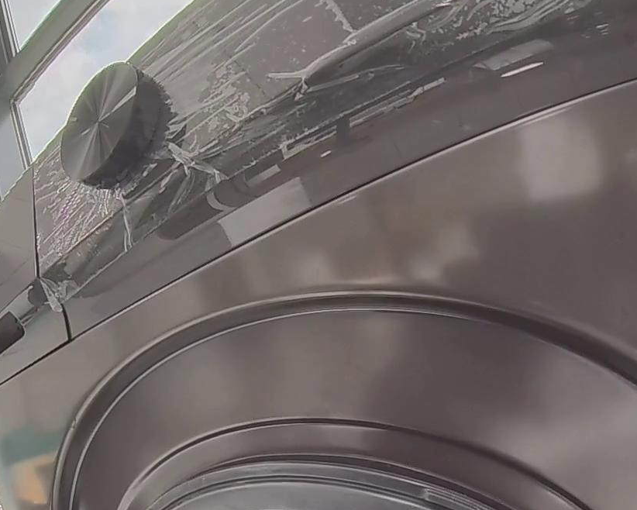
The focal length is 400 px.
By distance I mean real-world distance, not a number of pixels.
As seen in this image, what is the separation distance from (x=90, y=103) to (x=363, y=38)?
12.6 cm

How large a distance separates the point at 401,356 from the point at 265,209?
0.07m

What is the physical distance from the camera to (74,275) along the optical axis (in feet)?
0.60

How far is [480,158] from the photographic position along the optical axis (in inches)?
5.14

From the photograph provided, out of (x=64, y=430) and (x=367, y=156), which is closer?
(x=367, y=156)

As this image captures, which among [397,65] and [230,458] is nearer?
[397,65]

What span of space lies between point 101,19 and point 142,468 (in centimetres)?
158.7

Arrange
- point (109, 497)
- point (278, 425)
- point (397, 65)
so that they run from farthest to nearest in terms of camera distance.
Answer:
point (109, 497)
point (278, 425)
point (397, 65)

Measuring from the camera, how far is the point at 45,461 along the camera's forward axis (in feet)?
0.68

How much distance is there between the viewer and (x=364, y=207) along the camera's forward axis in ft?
0.47

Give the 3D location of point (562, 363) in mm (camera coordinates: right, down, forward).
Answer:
(80, 29, 124)

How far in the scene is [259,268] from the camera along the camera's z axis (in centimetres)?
15.4

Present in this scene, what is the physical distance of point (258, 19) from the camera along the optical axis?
157 mm

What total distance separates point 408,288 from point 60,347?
0.19m

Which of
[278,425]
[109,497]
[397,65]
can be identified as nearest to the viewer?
[397,65]

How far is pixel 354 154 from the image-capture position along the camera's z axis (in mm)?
142

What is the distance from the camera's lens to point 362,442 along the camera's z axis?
5.85 inches

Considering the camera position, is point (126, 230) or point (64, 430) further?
point (64, 430)

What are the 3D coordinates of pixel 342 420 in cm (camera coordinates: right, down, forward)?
(1.2, 6.4, 15.2)

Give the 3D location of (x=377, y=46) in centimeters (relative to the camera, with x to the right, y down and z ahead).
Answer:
(2.1, -6.8, 13.5)

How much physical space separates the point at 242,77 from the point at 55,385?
0.20 m

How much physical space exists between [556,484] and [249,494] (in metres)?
0.12

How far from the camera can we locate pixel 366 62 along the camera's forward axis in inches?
5.35
